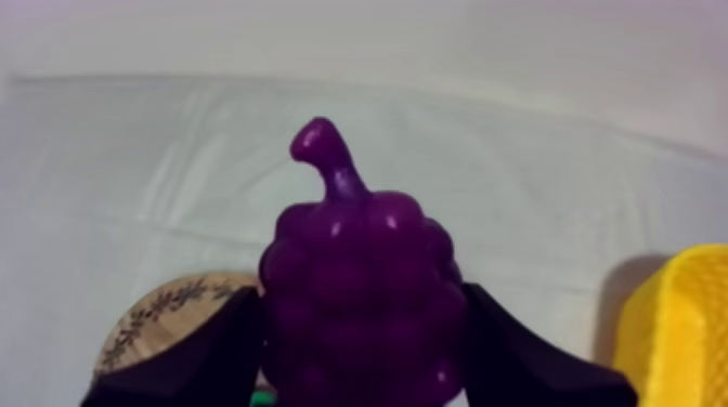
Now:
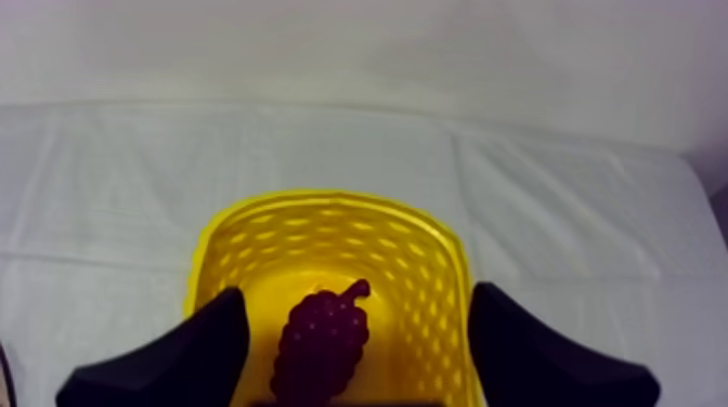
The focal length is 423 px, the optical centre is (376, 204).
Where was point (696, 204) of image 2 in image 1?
out of view
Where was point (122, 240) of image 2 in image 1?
[513, 261]
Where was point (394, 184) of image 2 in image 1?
[709, 228]
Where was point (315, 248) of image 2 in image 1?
[682, 285]
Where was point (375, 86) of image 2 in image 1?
[698, 136]
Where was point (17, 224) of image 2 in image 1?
hidden
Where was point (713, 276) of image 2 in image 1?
out of view
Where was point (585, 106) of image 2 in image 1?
out of view
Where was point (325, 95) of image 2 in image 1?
[660, 137]
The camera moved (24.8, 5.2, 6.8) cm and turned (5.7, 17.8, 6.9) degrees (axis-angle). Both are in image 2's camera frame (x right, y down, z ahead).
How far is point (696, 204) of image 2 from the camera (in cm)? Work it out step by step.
In image 1: out of view, so can't triangulate
Estimated depth ~ 52.1 cm
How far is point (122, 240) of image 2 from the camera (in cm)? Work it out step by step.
In image 1: (513, 261)
Lens distortion: too large to triangulate
Estimated depth ~ 33.6 cm
